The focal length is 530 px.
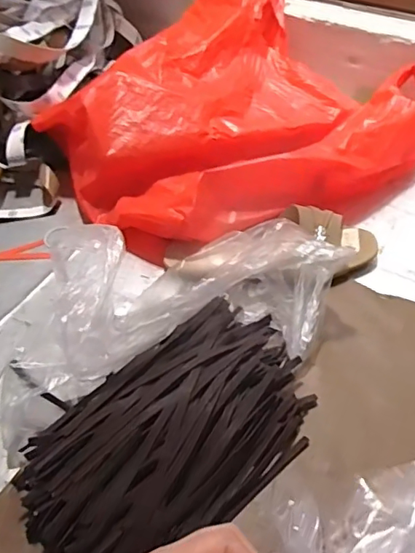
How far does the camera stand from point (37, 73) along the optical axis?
0.745 meters

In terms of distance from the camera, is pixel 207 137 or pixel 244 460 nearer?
pixel 244 460

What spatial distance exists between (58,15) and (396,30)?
47.8cm

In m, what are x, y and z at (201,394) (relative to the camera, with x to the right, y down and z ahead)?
(-0.005, 0.101, 0.449)

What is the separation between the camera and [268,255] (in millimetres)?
501

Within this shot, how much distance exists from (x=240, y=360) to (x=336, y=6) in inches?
23.15

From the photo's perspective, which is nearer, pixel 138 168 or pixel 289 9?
pixel 138 168

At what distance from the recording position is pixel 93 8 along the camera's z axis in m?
0.811

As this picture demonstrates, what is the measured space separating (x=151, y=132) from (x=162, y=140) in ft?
0.053

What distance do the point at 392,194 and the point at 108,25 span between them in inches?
20.33

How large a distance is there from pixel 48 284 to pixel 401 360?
39.4 cm

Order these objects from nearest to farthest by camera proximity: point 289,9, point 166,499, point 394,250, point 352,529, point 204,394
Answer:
point 352,529
point 166,499
point 204,394
point 394,250
point 289,9

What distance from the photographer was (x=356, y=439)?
467 mm

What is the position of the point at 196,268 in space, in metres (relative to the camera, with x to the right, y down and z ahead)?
(-0.010, -0.007, 0.523)

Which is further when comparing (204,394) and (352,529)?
(204,394)

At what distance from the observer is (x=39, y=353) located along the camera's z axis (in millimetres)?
474

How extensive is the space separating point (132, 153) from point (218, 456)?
386 mm

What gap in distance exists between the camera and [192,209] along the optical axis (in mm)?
590

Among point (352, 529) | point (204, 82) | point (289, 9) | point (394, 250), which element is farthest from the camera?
point (289, 9)

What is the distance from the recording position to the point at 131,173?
0.666 m

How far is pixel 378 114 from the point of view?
26.53 inches

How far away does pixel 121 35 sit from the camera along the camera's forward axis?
0.880 m

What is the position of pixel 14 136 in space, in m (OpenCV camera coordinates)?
(-0.251, -0.182, 0.709)
